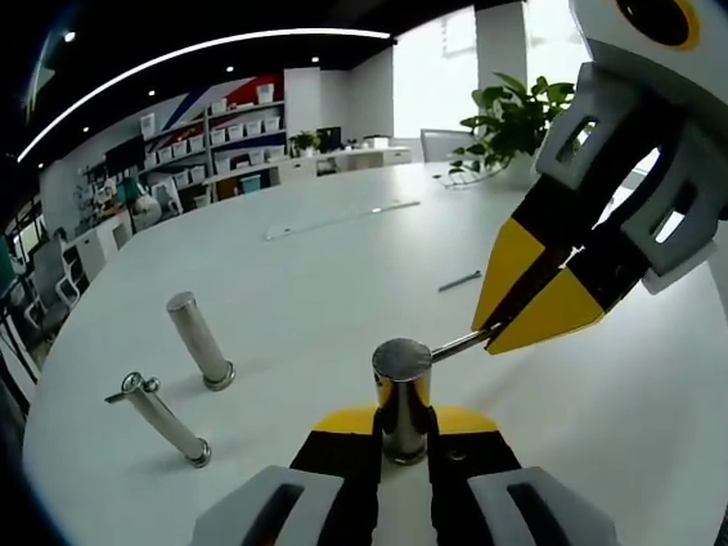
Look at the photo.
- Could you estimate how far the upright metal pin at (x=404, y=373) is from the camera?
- 8.2cm
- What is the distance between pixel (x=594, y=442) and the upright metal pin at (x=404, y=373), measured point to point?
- 12.2cm
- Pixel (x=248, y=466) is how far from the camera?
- 10.5cm
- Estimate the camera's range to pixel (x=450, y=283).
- 24.3cm
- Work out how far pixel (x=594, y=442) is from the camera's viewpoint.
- 8.3cm
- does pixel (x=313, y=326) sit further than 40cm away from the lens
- nope
